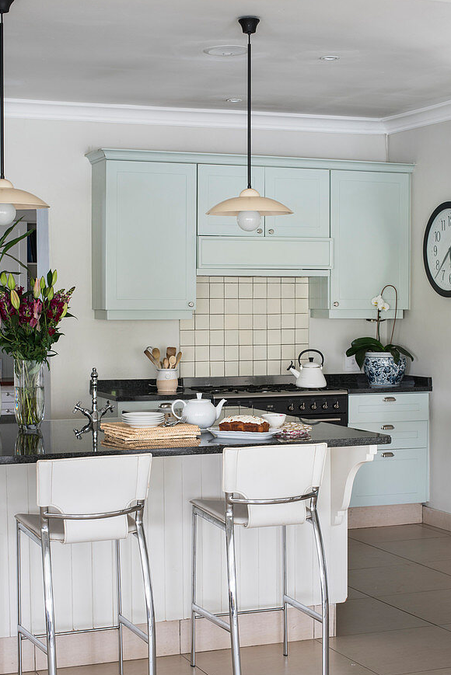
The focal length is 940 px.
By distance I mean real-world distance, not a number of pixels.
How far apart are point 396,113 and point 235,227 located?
1382mm

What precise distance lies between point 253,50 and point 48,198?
6.14 feet

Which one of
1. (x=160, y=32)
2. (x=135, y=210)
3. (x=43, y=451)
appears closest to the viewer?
(x=43, y=451)

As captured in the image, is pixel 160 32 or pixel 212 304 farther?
pixel 212 304

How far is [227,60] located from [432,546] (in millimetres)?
3085

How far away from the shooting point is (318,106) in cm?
610

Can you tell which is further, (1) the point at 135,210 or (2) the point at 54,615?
(1) the point at 135,210

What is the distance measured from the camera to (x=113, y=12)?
4.07 meters

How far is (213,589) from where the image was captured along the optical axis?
3.94 m

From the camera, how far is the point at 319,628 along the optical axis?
4.10 m

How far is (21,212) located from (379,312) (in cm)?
333

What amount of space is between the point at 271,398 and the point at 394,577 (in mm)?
1394

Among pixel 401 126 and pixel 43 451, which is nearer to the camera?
pixel 43 451

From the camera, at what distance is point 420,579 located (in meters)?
5.00

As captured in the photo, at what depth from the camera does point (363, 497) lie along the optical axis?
609 centimetres

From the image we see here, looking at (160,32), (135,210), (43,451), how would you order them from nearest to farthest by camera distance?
(43,451), (160,32), (135,210)

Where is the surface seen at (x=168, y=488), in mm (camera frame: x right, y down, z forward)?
(-235, 621, 3873)

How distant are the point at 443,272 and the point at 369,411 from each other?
102 cm

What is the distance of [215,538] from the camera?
3938mm

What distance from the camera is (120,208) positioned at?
5.82m

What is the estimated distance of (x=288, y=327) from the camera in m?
6.59

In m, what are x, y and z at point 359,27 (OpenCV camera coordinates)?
(0.61, -1.41, 4.33)

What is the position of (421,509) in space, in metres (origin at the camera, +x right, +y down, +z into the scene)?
(1.33, 1.17, 6.36)
